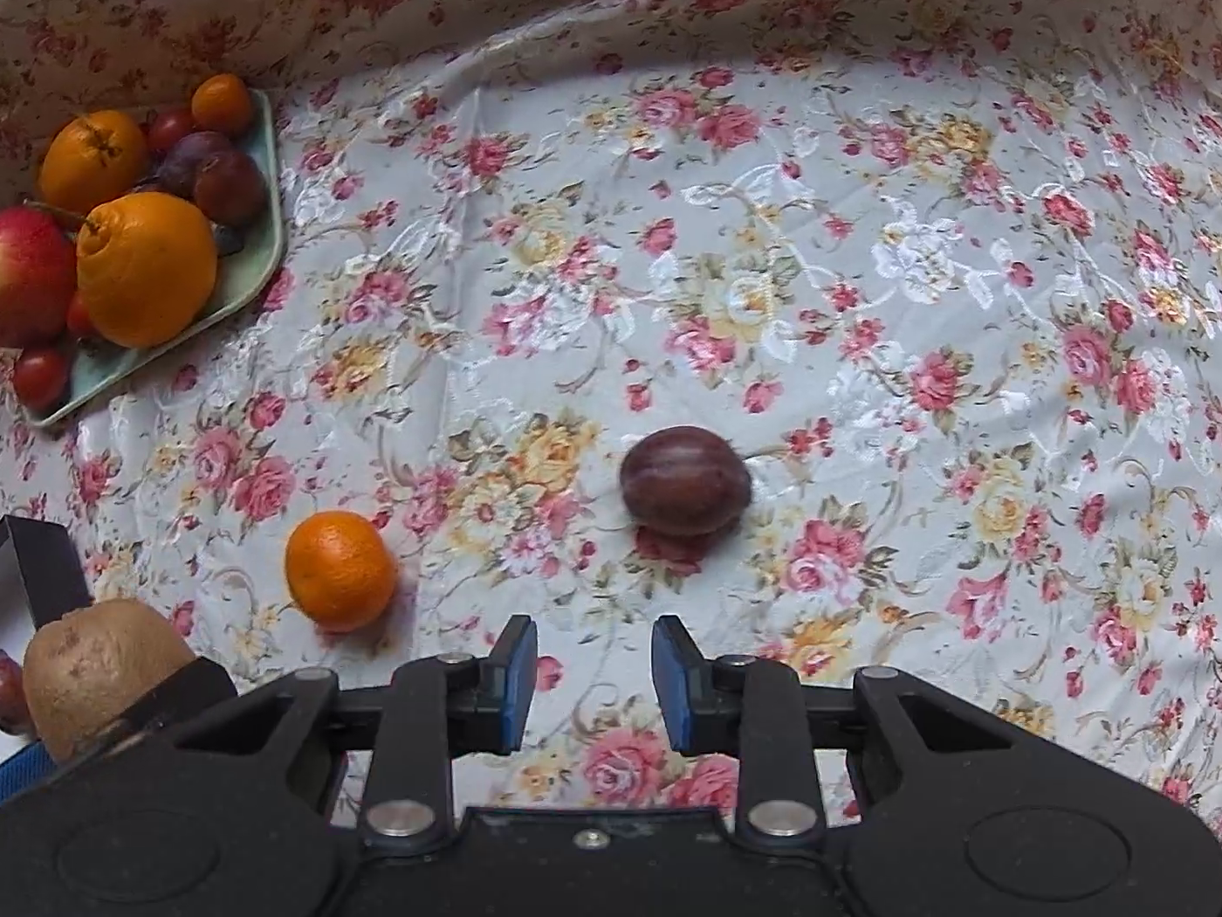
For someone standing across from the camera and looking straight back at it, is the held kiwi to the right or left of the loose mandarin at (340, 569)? right
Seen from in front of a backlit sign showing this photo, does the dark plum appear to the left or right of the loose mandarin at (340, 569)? right
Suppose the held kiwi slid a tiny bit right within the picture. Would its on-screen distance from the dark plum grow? no
